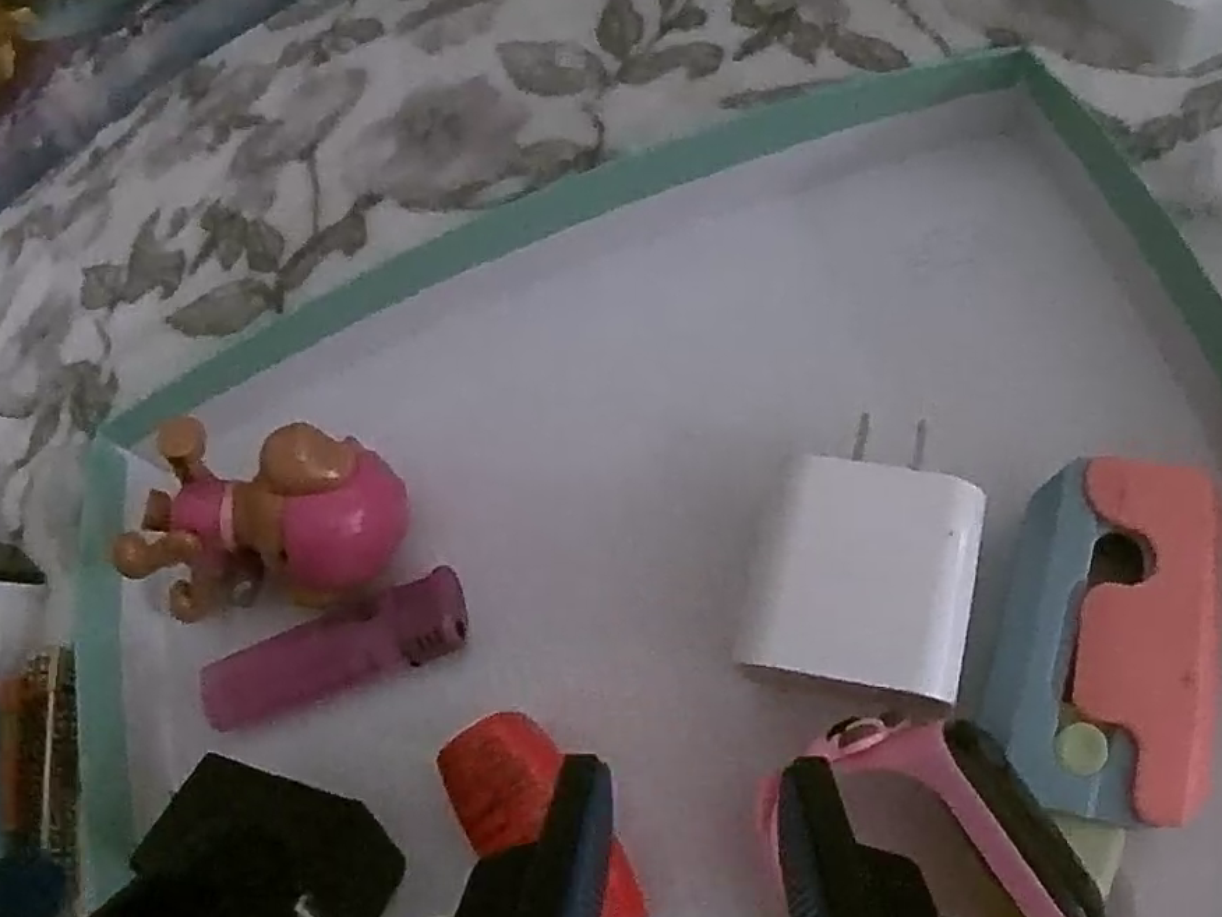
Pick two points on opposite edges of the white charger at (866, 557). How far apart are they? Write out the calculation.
Real size ≈ 4.2 cm
Opposite edges: (843, 686), (884, 463)
Size in the image = √((884 - 843)² + (686 - 463)²) = 227 px
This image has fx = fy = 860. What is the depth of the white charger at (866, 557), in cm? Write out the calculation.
Depth = focal length · real size / size in the image = 860 · 4.2 / 227 = 15.9 cm
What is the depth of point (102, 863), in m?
0.173
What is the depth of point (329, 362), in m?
0.226
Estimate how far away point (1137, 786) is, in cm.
13.3
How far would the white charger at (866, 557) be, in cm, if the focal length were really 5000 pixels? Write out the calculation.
Depth = focal length · real size / size in the image = 5000 · 4.2 / 227 = 92.5 cm
